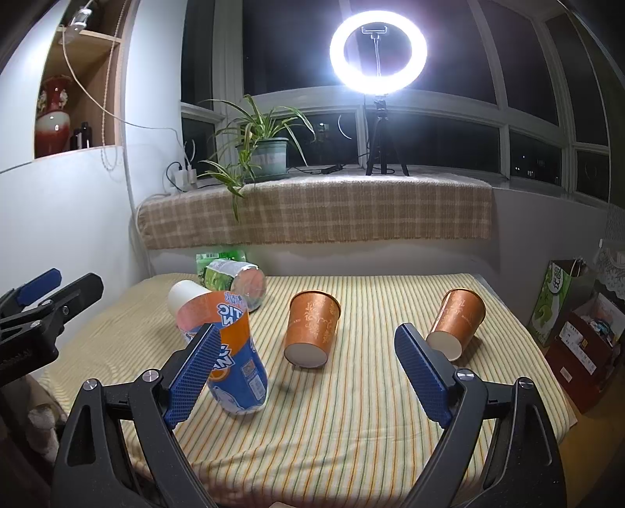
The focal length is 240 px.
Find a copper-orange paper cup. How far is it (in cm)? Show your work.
Pixel: (311, 328)
Endpoints: (287, 325), (335, 333)
Apparent span = sqrt((335 - 287)**2 + (333 - 325)**2) = 49 px
Physical span ~ 5.9 cm
Distance from the camera = focal length * physical span / apparent span = 240 * 5.9 / 49 = 28.9 cm
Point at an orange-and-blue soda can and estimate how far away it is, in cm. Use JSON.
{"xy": [231, 360], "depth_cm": 18.2}
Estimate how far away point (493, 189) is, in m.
0.416
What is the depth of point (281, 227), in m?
0.526
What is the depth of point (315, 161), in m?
1.234
